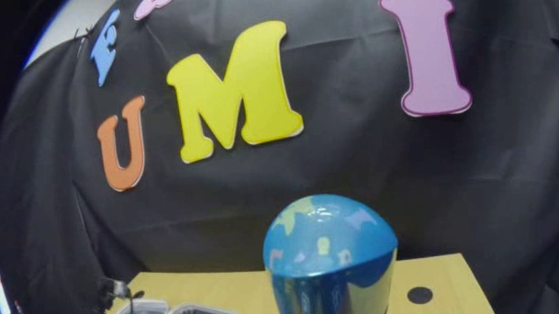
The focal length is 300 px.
Prompt: Camera-wise, the spot at (298, 241) or the spot at (234, 296), which is closer? Format: JSON
Response: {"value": "spot at (298, 241)"}

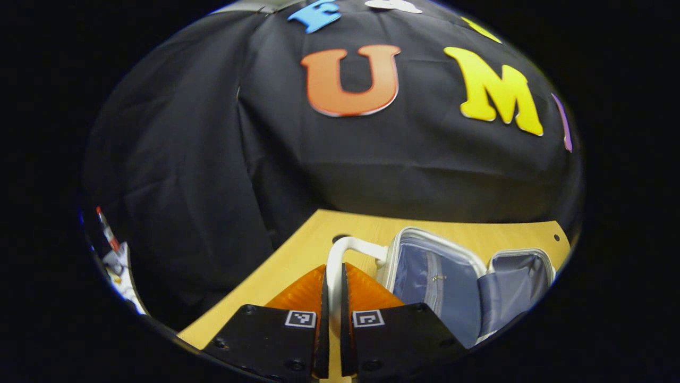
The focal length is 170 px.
Prompt: Camera-wise, the spot at (230, 266) or the spot at (442, 84), which is closer? Format: JSON
Response: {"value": "spot at (442, 84)"}

